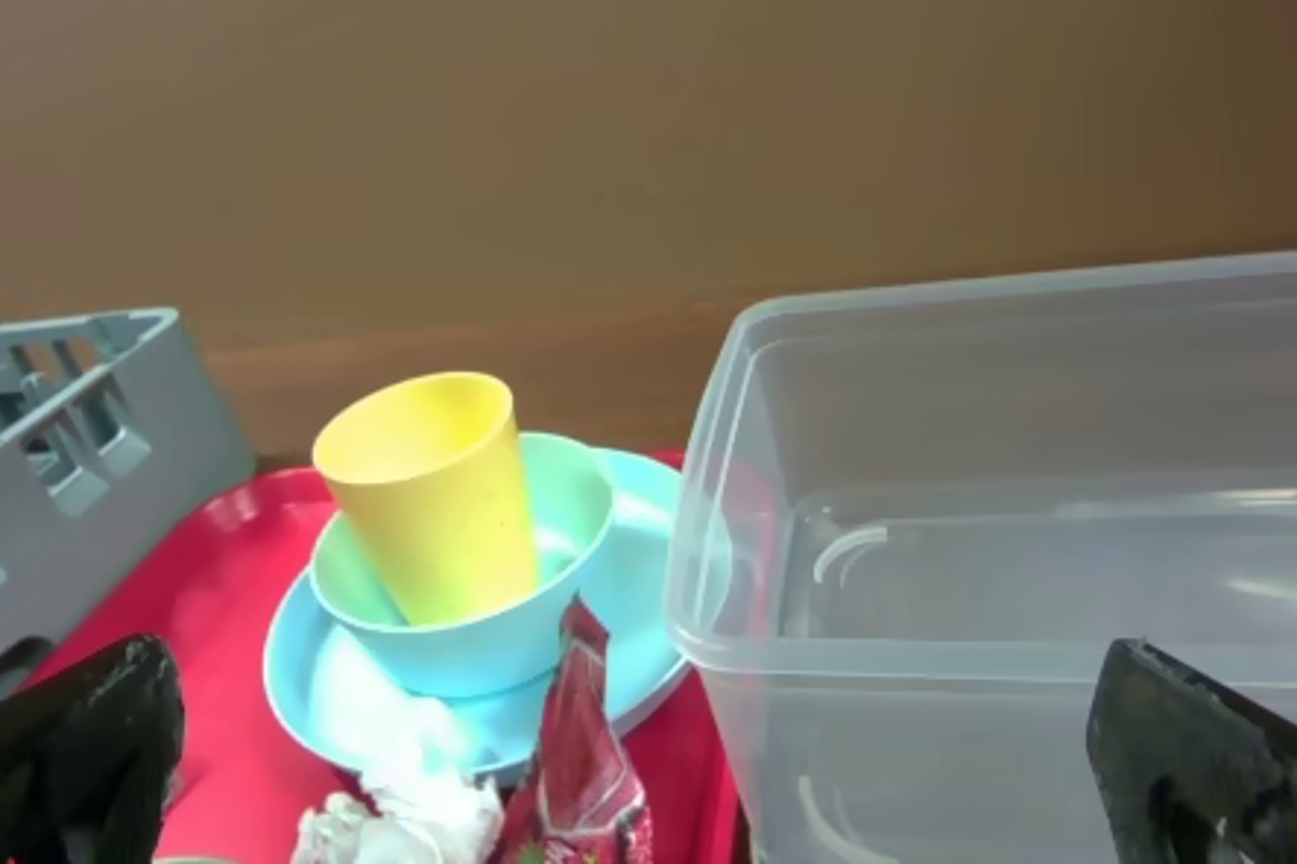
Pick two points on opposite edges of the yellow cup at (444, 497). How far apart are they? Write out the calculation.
Actual size ≈ 6.2 cm
Endpoints: (347, 515), (523, 483)
Size in the image = √((523 − 347)² + (515 − 483)²) = 179 px
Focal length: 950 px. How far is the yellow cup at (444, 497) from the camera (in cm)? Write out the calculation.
Distance from the camera = focal length × actual size / size in the image = 950 × 6.2 / 179 = 32.9 cm
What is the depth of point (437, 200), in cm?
63.7
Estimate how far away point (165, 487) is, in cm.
46.6
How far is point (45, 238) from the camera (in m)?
0.703
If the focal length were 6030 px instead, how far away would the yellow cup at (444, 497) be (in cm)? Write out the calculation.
Distance from the camera = focal length × actual size / size in the image = 6030 × 6.2 / 179 = 208.9 cm
